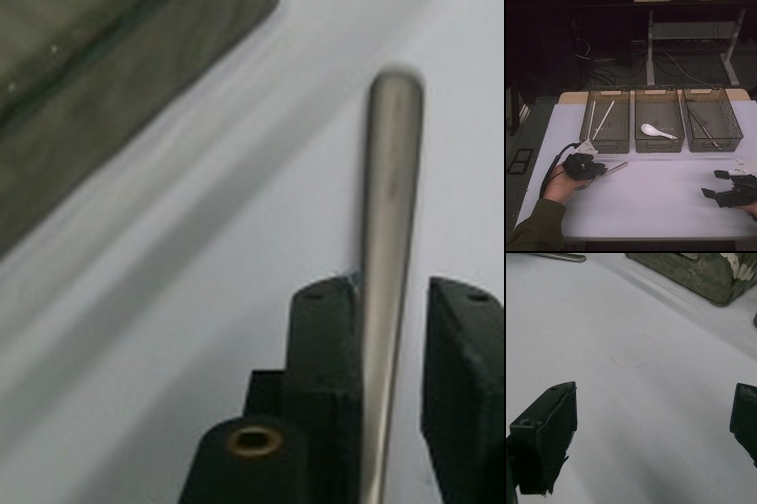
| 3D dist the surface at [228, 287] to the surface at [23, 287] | 1.7in. |
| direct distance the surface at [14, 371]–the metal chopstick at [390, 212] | 3.3in. |
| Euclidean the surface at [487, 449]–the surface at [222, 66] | 4.9in. |
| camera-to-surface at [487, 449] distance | 2.8in. |
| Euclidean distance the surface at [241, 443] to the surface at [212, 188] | 3.6in. |
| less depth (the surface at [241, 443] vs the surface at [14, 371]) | The surface at [241, 443]. |
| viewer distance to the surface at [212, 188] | 6.1in. |
